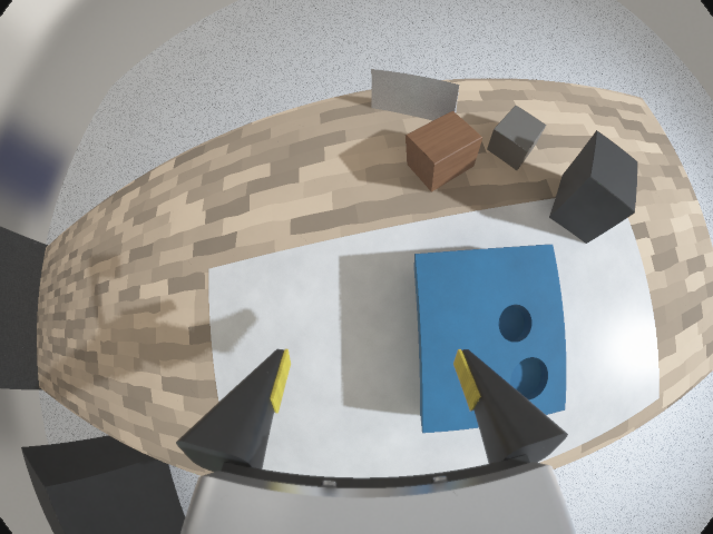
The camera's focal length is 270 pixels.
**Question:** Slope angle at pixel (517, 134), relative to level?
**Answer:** about 0 degrees

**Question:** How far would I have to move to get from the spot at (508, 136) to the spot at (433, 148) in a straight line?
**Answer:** about 10 cm

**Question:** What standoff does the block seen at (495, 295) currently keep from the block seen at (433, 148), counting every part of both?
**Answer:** about 8 cm

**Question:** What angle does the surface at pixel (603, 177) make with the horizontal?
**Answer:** about 1 degree

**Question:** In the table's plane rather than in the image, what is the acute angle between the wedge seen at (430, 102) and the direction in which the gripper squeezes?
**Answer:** about 23 degrees

